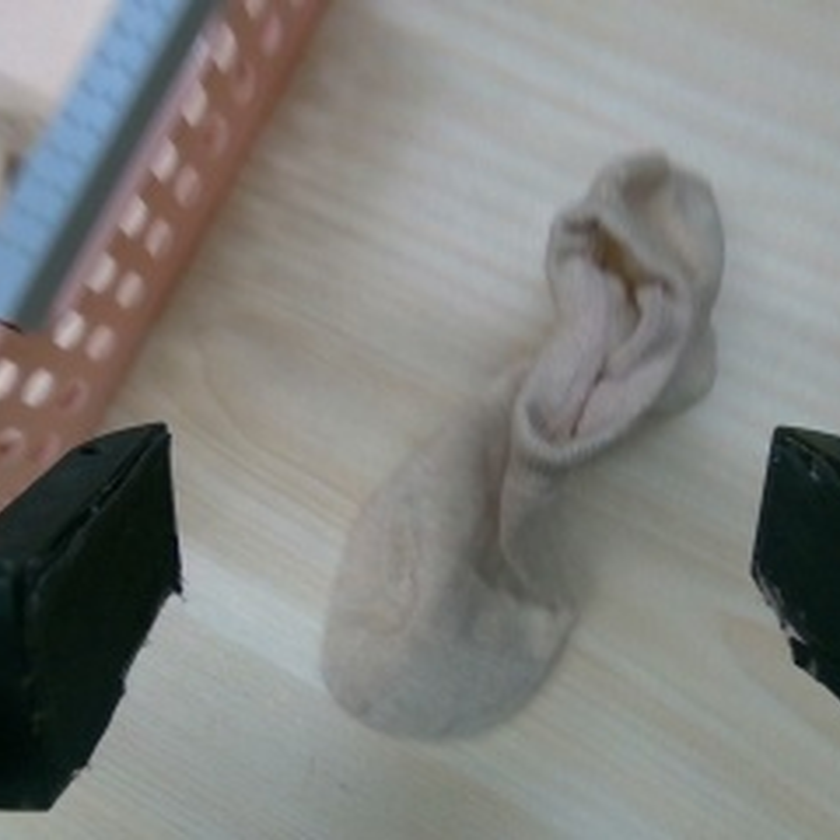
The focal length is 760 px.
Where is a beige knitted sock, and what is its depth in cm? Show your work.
Location: (453, 603)
Edge pixels: (379, 726), (688, 177)
Apparent size = √((688 - 379)² + (726 - 177)²) = 630 px
Physical size ≈ 16.0 cm
Distance from the camera = focal length × physical size / apparent size = 760 × 16.0 / 630 = 19.3 cm
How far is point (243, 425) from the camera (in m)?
0.205
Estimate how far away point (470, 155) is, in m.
0.207
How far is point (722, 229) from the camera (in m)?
0.198
